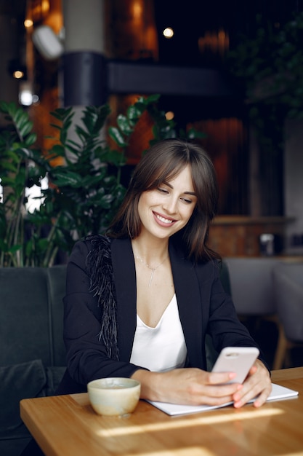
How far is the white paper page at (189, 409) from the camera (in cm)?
123.7
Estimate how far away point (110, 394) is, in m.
1.161
